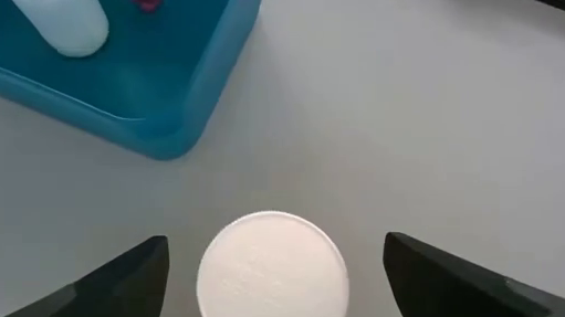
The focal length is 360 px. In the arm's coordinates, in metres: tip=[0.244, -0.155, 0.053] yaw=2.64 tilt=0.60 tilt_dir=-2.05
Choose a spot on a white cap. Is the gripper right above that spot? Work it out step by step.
White cap: at (272, 273)
Going straight down, the gripper lands at: (284, 253)
Error right in the image: about -0.004 m
Error up in the image: about -0.006 m
Image right, in the arm's axes = (cos(yaw), sin(yaw)) = (cos(2.64), sin(2.64)) = (-0.877, 0.481)
Image up, in the arm's axes = (-sin(yaw), cos(yaw)) = (-0.481, -0.877)
Move = error right * image right + error up * image up = -0.004 * (-0.877, 0.481) + (-0.006) * (-0.481, -0.877) = (0.006, 0.003) m
Target = tip + move = (0.244, -0.155) + (0.006, 0.003) = (0.250, -0.152) m
Distance to move = sqrt(0.006^2 + 0.003^2) = 0.007 m
Lined up (within 0.02 m)? 0.007 < 0.02, so yes
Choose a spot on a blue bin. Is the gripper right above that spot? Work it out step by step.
Blue bin: at (135, 93)
Going straight down, the gripper lands at: (284, 253)
Error right in the image: about -0.072 m
Error up in the image: about 0.088 m
Image right, in the arm's axes = (cos(yaw), sin(yaw)) = (cos(2.64), sin(2.64)) = (-0.877, 0.481)
Image up, in the arm's axes = (-sin(yaw), cos(yaw)) = (-0.481, -0.877)
Move = error right * image right + error up * image up = -0.072 * (-0.877, 0.481) + 0.088 * (-0.481, -0.877) = (0.021, -0.112) m
Target = tip + move = (0.244, -0.155) + (0.021, -0.112) = (0.265, -0.267) m
Distance to move = sqrt(0.021^2 + (-0.112)^2) = 0.114 m
Lined up (within 0.02 m)? 0.114 >= 0.02, so no
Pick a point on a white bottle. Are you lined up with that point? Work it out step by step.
White bottle: at (66, 17)
Going straight down, the gripper lands at: (284, 253)
Error right in the image: about -0.094 m
Error up in the image: about 0.107 m
Image right, in the arm's axes = (cos(yaw), sin(yaw)) = (cos(2.64), sin(2.64)) = (-0.877, 0.481)
Image up, in the arm's axes = (-sin(yaw), cos(yaw)) = (-0.481, -0.877)
Move = error right * image right + error up * image up = -0.094 * (-0.877, 0.481) + 0.107 * (-0.481, -0.877) = (0.031, -0.139) m
Target = tip + move = (0.244, -0.155) + (0.031, -0.139) = (0.275, -0.294) m
Distance to move = sqrt(0.031^2 + (-0.139)^2) = 0.142 m
Lined up (within 0.02 m)? 0.142 >= 0.02, so no
